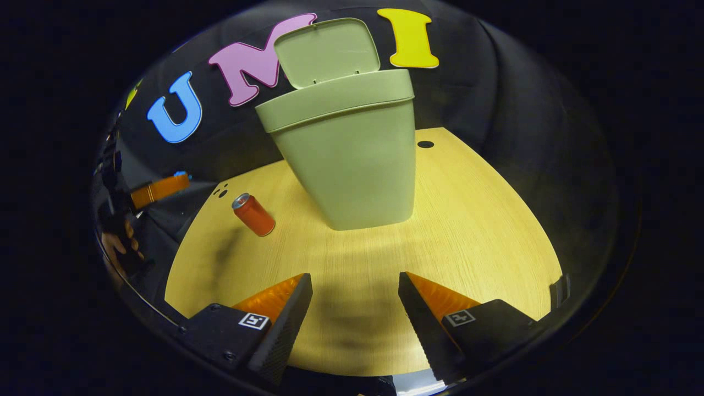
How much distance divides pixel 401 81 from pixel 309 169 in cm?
17.7

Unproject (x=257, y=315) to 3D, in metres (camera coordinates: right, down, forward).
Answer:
(-0.051, 0.069, 0.067)

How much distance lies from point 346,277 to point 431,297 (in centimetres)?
20.5

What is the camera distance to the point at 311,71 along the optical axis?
25.5cm

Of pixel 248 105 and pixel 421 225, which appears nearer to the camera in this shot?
pixel 421 225

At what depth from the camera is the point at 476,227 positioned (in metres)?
0.269

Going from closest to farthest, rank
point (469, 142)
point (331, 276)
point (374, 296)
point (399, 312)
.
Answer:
point (399, 312), point (374, 296), point (331, 276), point (469, 142)

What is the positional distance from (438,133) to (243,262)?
73.5 cm

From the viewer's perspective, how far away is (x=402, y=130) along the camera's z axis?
7.68 inches

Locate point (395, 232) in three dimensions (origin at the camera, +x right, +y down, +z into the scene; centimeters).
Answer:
(7.8, 6.2, 31.6)

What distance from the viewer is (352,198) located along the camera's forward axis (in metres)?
0.283

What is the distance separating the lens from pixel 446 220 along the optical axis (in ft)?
0.989

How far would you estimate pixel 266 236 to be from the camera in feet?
1.290

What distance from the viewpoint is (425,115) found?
51.6cm

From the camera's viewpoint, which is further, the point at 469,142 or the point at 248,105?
the point at 469,142

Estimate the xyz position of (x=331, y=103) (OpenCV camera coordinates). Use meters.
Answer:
(-0.023, -0.122, 0.164)

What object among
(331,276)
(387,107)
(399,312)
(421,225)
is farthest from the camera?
(421,225)

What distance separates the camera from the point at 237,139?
523 millimetres

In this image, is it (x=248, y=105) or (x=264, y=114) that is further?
(x=248, y=105)

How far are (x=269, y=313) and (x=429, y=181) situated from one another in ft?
1.326

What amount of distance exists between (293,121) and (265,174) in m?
0.534

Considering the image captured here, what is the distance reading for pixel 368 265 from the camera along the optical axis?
0.932ft
